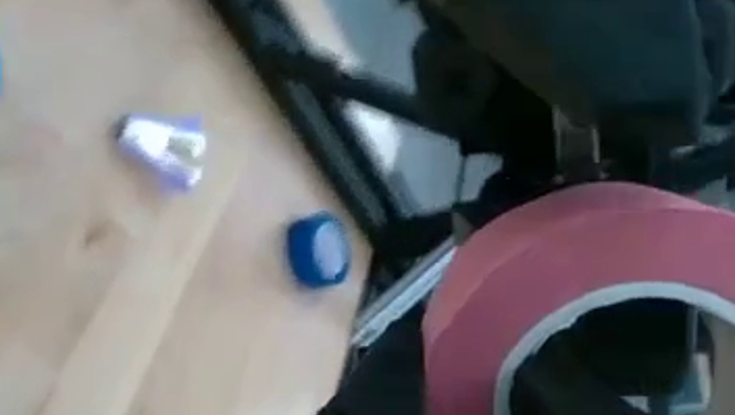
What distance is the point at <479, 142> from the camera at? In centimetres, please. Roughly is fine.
I'd say 17 cm.
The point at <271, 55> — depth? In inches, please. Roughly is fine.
I'd estimate 21 in.
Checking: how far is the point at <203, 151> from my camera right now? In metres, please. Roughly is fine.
The camera is 0.44 m from the point at <203, 151>.
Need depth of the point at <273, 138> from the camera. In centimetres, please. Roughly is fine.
I'd say 56 cm.
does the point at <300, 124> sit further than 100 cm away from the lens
No.
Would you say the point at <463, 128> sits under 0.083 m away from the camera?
No.
